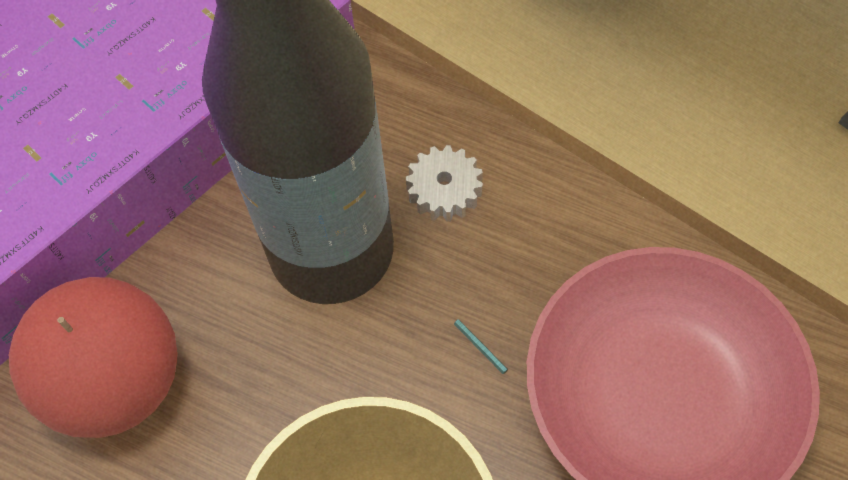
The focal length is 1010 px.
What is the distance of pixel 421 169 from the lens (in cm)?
48.8

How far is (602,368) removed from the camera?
0.446 metres

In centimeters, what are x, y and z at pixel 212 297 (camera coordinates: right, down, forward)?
(-9.8, 2.7, 47.2)

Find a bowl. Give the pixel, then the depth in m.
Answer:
(671, 372), 0.444 m

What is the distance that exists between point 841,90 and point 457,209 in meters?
0.197

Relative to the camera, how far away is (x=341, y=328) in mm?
463

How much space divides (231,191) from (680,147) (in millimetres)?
218

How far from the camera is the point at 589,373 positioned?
0.445m

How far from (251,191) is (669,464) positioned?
207 mm

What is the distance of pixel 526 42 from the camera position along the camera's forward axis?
51.4 centimetres

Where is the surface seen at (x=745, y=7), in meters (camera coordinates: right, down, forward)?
(0.165, -0.119, 0.520)

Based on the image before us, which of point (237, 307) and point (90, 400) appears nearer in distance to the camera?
point (90, 400)

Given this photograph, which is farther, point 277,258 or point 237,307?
point 237,307

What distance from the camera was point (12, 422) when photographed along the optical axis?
0.448 metres

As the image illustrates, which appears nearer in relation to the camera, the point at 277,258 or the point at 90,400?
the point at 90,400

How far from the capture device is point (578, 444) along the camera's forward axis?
42.4 centimetres

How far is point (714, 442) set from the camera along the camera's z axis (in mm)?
430

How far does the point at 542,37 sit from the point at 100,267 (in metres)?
0.244
